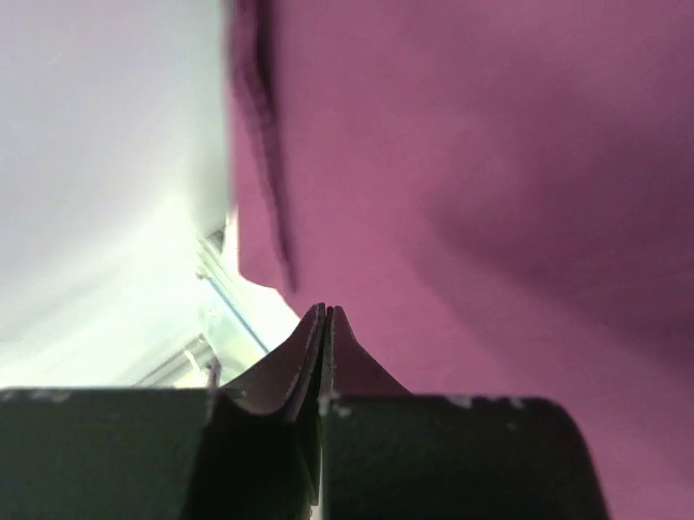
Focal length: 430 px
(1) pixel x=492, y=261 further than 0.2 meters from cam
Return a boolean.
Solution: false
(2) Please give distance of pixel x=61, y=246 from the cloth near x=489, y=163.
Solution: roughly 0.268 meters
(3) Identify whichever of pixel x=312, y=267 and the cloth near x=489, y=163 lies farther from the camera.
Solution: pixel x=312, y=267
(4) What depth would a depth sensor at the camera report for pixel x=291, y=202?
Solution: roughly 0.229 meters
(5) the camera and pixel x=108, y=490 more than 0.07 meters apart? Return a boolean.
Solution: false
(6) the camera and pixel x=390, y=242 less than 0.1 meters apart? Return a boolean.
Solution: false
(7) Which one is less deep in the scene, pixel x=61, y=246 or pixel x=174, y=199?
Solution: pixel x=61, y=246
